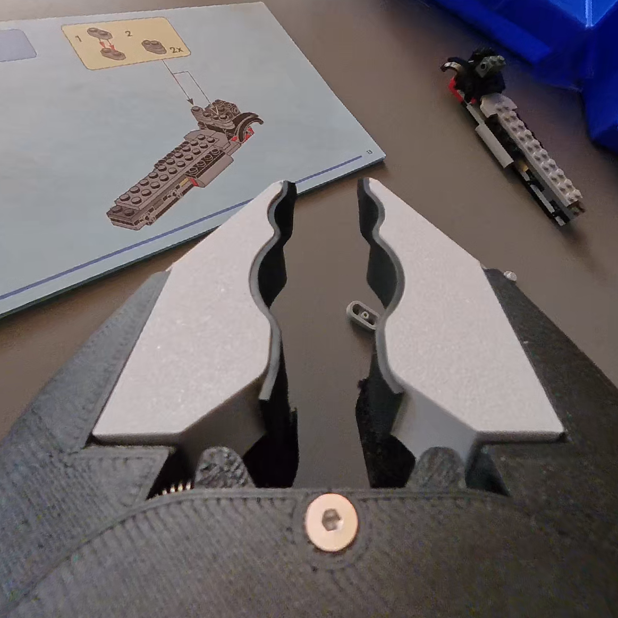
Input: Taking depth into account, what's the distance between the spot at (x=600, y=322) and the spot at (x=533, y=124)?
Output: Roughly 15.1 cm
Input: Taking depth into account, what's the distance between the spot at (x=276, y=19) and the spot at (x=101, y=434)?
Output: Roughly 25.2 cm
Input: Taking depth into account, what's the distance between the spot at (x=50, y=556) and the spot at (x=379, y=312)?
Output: Roughly 14.8 cm
